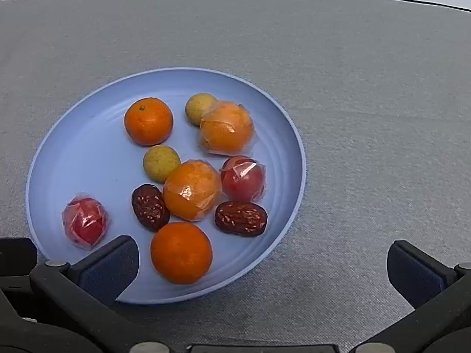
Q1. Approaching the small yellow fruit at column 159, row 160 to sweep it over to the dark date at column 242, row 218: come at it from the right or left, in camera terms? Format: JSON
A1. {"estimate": "left"}

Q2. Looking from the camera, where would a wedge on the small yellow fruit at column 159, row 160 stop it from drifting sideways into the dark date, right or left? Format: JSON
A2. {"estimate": "right"}

